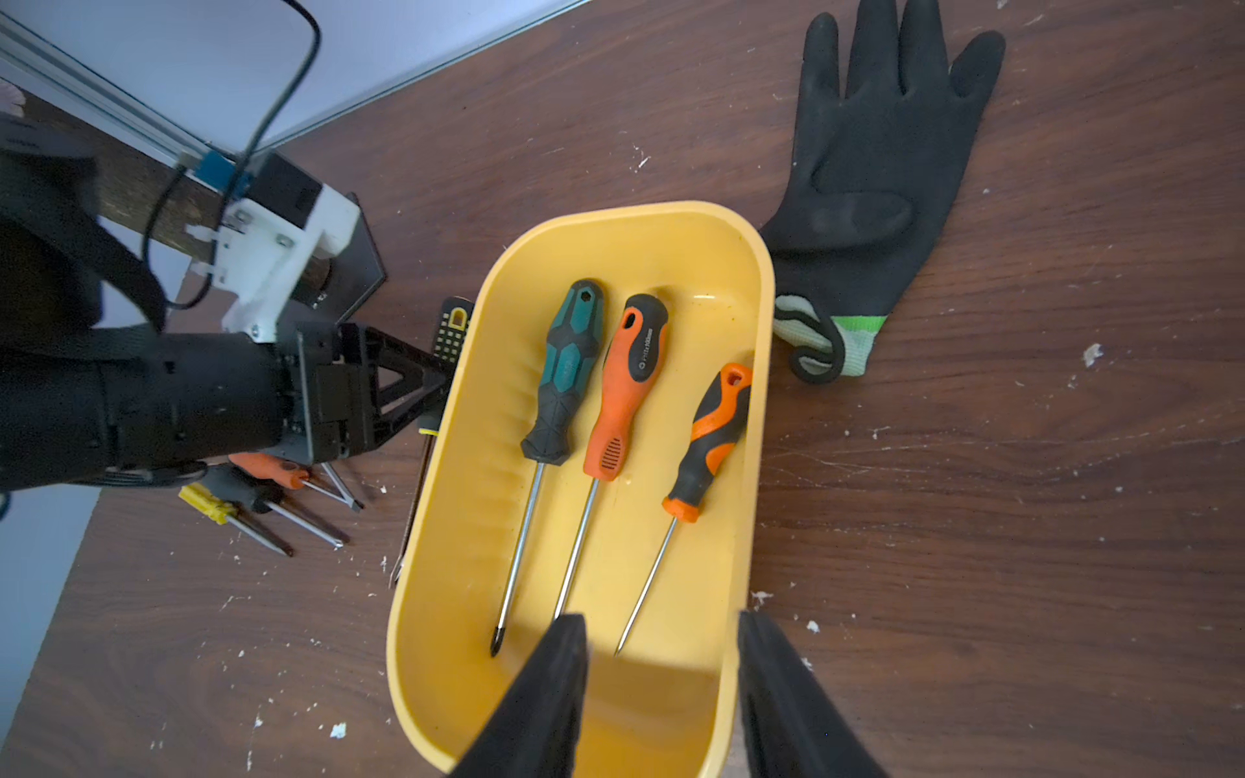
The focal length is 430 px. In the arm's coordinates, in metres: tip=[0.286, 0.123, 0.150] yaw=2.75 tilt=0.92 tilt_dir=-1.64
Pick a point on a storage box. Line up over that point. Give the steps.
Storage box: at (437, 607)
Where the gripper would land: (762, 610)
Gap right in the image ≈ -0.157 m
Gap up in the image ≈ -0.001 m
Image right, in the arm's axes = (cos(yaw), sin(yaw)) = (cos(2.75), sin(2.75)) = (-0.924, 0.382)
Image up, in the arm's axes = (-sin(yaw), cos(yaw)) = (-0.382, -0.924)
Move = gap right · image right + gap up · image up = -0.157 · (-0.924, 0.382) + (-0.001) · (-0.382, -0.924) = (0.145, -0.059) m
Goal = tip + move = (0.286, 0.123) + (0.145, -0.059) = (0.431, 0.064) m
Length of the move = √(0.145² + (-0.059)²) = 0.157 m
Lined up already (within 0.02 m)? 0.157 ≥ 0.02, so no
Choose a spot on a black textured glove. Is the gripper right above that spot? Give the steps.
Black textured glove: at (875, 168)
Where the gripper would land: (762, 610)
Gap right in the image ≈ 0.084 m
Gap up in the image ≈ 0.209 m
Image right, in the arm's axes = (cos(yaw), sin(yaw)) = (cos(2.75), sin(2.75)) = (-0.924, 0.382)
Image up, in the arm's axes = (-sin(yaw), cos(yaw)) = (-0.382, -0.924)
Move = gap right · image right + gap up · image up = 0.084 · (-0.924, 0.382) + 0.209 · (-0.382, -0.924) = (-0.157, -0.161) m
Goal = tip + move = (0.286, 0.123) + (-0.157, -0.161) = (0.129, -0.038) m
Length of the move = √((-0.157)² + (-0.161)²) = 0.225 m
Lined up (within 0.02 m)? 0.225 ≥ 0.02, so no
